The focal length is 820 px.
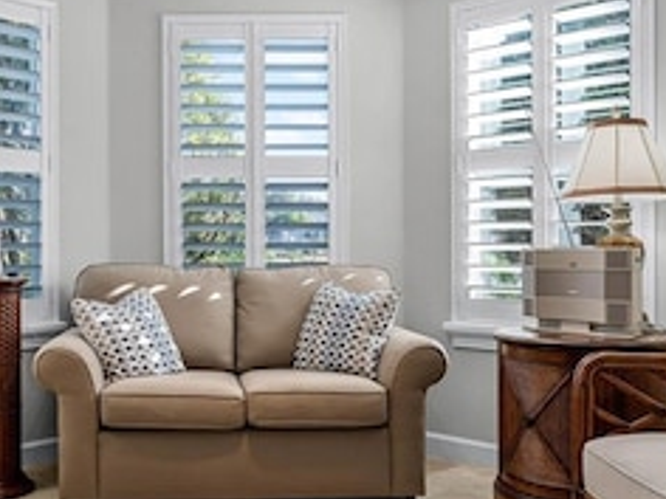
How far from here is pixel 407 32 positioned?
4.72 meters

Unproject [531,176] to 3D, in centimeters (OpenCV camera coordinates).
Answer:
(98, -37, 428)

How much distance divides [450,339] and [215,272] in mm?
1318

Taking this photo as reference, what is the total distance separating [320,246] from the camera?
4.69 metres

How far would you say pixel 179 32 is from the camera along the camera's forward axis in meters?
4.60

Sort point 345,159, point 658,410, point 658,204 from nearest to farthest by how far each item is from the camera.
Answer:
point 658,410 < point 658,204 < point 345,159

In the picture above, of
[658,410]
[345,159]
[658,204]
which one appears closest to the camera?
[658,410]

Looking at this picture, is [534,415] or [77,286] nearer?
[534,415]

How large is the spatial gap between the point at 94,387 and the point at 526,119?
2510 mm

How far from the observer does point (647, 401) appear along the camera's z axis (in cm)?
287

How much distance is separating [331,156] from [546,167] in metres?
1.16

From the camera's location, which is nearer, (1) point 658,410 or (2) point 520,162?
(1) point 658,410

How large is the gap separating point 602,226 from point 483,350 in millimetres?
892

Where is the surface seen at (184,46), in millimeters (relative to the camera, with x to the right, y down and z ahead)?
(-859, -1160, 4619)

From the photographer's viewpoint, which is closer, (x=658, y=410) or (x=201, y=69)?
(x=658, y=410)

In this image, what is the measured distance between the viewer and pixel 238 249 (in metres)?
4.62

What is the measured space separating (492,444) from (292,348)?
3.81 ft

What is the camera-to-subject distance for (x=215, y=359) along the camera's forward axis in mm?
4102

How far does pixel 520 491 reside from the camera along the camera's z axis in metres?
3.34

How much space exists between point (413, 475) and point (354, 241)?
152 centimetres

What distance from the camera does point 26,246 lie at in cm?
425

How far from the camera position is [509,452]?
3417 millimetres

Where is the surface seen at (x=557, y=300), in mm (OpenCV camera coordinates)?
(887, 205, 3429)
